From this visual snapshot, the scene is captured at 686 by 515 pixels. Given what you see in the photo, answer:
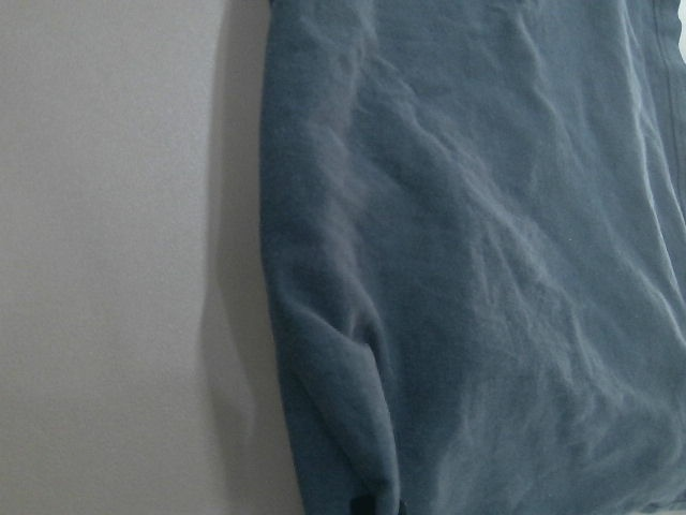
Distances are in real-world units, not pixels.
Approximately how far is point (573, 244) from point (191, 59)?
19.8 cm

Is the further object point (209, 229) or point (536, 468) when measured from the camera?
point (536, 468)

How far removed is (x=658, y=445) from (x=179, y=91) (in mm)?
285

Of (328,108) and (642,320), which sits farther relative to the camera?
(642,320)

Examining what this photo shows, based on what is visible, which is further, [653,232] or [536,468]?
[653,232]

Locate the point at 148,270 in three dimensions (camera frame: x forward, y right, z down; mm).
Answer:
(146, -57, 3)

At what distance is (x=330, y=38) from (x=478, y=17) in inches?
3.87

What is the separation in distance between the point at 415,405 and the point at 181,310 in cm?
8.6

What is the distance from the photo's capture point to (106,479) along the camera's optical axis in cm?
13.2

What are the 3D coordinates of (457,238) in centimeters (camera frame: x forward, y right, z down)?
(19.4, 4.4, -0.8)

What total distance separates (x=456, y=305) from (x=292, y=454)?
0.079 meters

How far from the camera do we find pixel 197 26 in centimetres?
16.8

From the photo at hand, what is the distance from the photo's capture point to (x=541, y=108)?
0.257 meters

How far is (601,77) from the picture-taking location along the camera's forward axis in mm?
298

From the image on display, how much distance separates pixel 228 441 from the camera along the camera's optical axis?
0.151 m

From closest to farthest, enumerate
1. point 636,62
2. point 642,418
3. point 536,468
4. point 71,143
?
point 71,143, point 536,468, point 642,418, point 636,62

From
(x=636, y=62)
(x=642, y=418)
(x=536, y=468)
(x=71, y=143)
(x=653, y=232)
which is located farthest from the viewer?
(x=636, y=62)

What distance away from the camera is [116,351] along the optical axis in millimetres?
138

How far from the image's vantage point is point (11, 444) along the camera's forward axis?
0.401 feet

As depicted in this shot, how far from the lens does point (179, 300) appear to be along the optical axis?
0.150m

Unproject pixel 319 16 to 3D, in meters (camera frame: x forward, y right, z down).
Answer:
(0.188, -0.009, -0.092)

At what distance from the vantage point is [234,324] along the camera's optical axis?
158 mm

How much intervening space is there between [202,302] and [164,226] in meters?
0.025
